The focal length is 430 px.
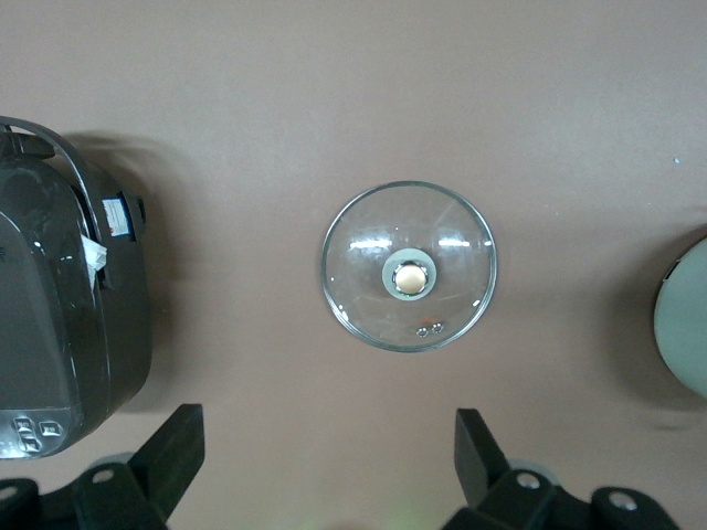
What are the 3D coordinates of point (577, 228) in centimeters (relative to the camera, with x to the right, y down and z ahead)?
(29.5, -5.6, 57.0)

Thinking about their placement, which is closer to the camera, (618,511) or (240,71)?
(618,511)

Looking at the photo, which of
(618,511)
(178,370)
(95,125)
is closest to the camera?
(618,511)

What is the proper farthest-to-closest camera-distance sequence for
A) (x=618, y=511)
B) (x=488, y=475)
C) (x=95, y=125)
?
1. (x=95, y=125)
2. (x=488, y=475)
3. (x=618, y=511)

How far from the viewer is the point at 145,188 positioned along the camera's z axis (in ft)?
1.951

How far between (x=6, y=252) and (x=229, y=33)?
36.4cm

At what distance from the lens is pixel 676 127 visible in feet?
1.767

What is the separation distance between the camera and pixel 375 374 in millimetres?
628

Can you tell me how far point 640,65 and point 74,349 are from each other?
74.1 centimetres

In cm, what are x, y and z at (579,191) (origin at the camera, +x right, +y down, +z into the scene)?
(29.3, -10.3, 56.1)

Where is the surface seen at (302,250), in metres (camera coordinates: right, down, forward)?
(-0.077, -0.027, 0.599)

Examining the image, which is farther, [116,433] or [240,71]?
[116,433]

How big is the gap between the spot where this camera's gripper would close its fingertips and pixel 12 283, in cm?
43.0

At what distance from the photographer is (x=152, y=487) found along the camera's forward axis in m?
0.115

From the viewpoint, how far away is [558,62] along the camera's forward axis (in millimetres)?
532

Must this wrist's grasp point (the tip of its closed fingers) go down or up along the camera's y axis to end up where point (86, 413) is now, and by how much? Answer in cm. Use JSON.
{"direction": "down", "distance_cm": 10.0}

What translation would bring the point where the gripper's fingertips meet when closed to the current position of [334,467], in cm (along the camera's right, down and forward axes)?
(-2.5, 24.5, 49.8)

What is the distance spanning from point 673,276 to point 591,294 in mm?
97

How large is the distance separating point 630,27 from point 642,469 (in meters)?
0.610

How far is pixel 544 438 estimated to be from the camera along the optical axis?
0.630m

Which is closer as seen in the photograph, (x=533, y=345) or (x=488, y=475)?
(x=488, y=475)

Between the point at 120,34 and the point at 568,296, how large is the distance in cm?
69.4

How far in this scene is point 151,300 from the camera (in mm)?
626

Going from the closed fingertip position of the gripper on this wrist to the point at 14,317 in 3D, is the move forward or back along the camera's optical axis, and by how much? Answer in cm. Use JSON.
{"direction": "forward", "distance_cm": 27.1}

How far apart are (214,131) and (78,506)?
55.1 centimetres

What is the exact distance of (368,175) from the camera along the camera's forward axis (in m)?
0.574

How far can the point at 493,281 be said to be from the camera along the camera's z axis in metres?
0.586
